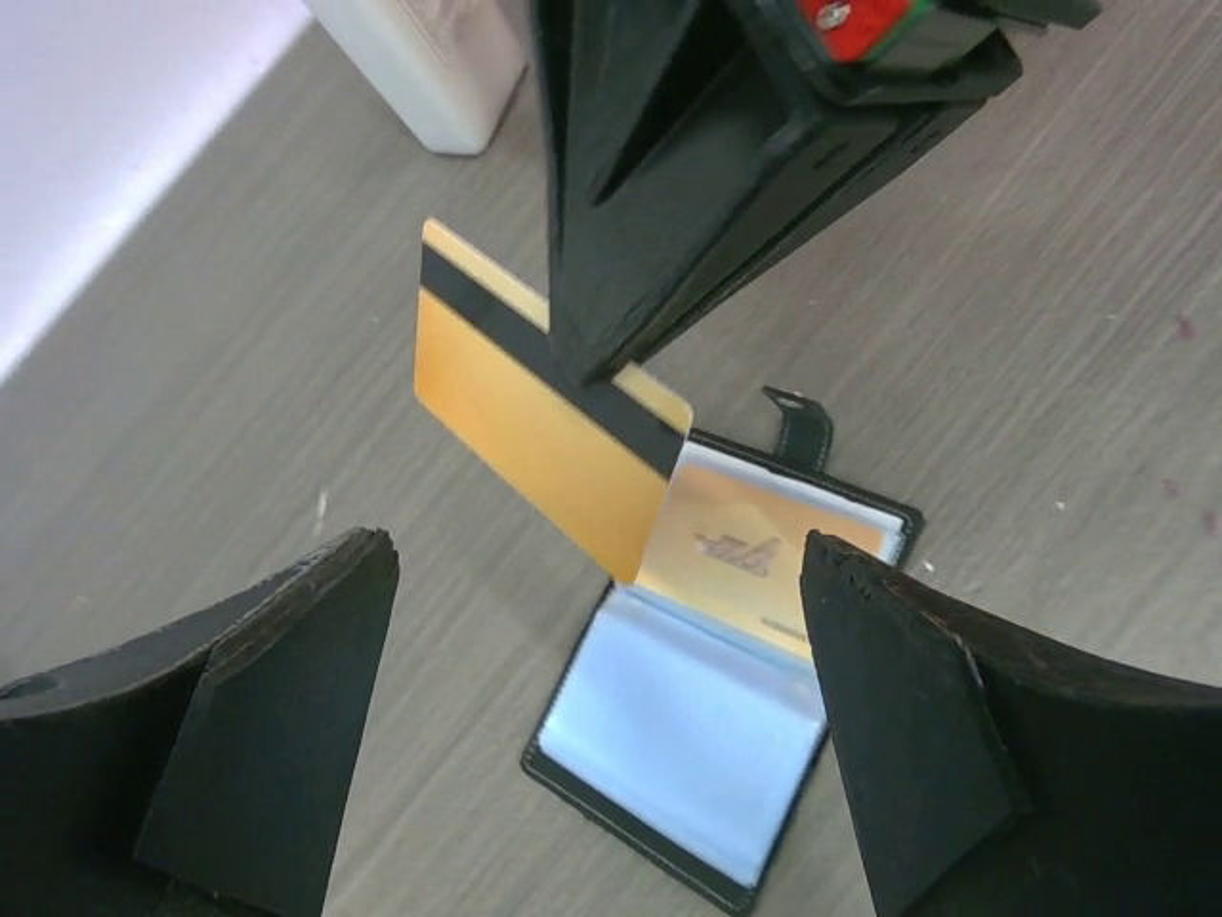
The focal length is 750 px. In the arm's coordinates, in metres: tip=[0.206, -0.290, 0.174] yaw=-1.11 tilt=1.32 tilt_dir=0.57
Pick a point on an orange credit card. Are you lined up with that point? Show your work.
Orange credit card: at (587, 453)
Going straight down, the gripper lands at: (637, 584)
Error right in the picture: about -0.002 m
Error up in the picture: about 0.022 m
Picture right, in the arm's axes = (cos(yaw), sin(yaw)) = (cos(-1.11), sin(-1.11)) = (0.445, -0.896)
Picture up, in the arm's axes = (-sin(yaw), cos(yaw)) = (0.896, 0.445)
Move = error right * picture right + error up * picture up = -0.002 * (0.445, -0.896) + 0.022 * (0.896, 0.445) = (0.019, 0.012) m
Target = tip + move = (0.206, -0.290) + (0.019, 0.012) = (0.225, -0.278) m
Length of the move = sqrt(0.019^2 + 0.012^2) = 0.022 m
Lined up (within 0.02 m)? 0.022 >= 0.02, so no
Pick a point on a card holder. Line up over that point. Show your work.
Card holder: at (680, 734)
Going straight down, the gripper lands at: (637, 584)
Error right in the picture: about -0.029 m, ignoring height (the point only appears right of the landing spot because of the viewpoint)
Error up in the picture: about -0.024 m
Picture right, in the arm's axes = (cos(yaw), sin(yaw)) = (cos(-1.11), sin(-1.11)) = (0.445, -0.896)
Picture up, in the arm's axes = (-sin(yaw), cos(yaw)) = (0.896, 0.445)
Move = error right * picture right + error up * picture up = -0.029 * (0.445, -0.896) + (-0.024) * (0.896, 0.445) = (-0.034, 0.015) m
Target = tip + move = (0.206, -0.290) + (-0.034, 0.015) = (0.172, -0.275) m
Length of the move = sqrt((-0.034)^2 + 0.015^2) = 0.037 m
Lined up before moving (within 0.02 m)? 0.037 >= 0.02, so no
